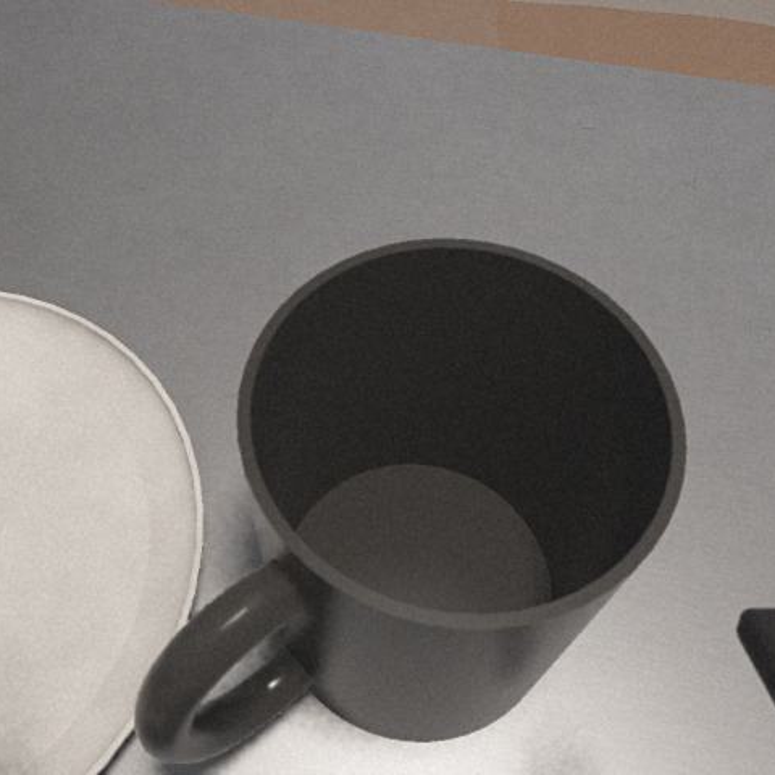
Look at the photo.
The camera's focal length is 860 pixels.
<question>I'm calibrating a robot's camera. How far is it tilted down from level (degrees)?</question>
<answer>58</answer>
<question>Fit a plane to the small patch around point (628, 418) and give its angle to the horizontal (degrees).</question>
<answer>90</answer>
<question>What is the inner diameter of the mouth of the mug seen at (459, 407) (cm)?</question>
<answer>6.6</answer>
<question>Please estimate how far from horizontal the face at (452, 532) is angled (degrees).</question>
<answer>0</answer>
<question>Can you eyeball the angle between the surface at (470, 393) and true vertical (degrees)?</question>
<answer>0</answer>
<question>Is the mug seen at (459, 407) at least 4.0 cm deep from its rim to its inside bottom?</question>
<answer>yes</answer>
